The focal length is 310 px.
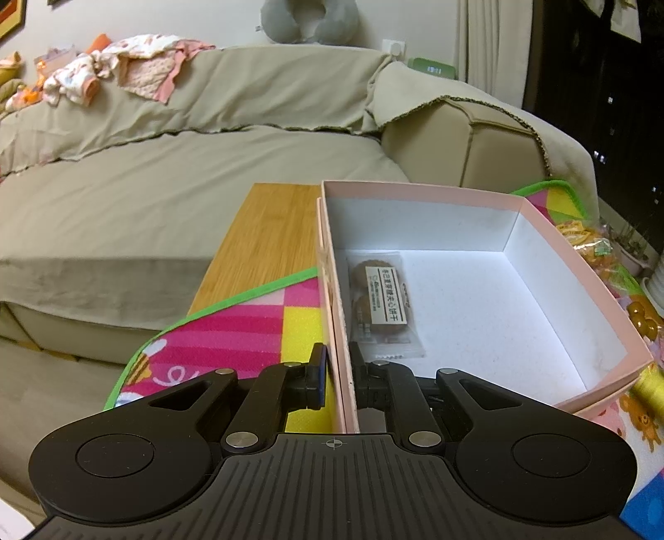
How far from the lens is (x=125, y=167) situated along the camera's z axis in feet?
1.97

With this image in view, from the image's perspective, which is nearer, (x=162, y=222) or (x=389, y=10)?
(x=162, y=222)

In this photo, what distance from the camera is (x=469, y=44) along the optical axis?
654mm

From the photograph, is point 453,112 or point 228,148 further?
point 228,148

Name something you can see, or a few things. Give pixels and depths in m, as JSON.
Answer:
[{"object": "beige sofa", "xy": [165, 187], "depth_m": 0.523}, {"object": "pink box", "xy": [581, 266], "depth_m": 0.171}, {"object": "colourful play mat", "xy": [248, 327], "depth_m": 0.205}, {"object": "wooden board", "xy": [265, 232], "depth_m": 0.311}]

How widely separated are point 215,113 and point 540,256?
939 mm

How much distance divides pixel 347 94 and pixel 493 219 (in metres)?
0.76

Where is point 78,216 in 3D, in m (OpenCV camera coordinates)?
(-0.510, -0.117, 0.463)

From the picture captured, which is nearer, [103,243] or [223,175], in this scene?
[103,243]

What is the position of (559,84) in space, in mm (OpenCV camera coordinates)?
(620, -518, 557)

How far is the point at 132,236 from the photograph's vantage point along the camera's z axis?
1.432 feet

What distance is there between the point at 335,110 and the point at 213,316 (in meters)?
0.82

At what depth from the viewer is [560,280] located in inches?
7.73

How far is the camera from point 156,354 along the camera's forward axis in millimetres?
177

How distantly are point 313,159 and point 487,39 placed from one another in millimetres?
601

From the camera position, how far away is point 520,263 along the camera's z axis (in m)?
0.25

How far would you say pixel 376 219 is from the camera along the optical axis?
0.24 meters

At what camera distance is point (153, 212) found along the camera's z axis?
18.54 inches
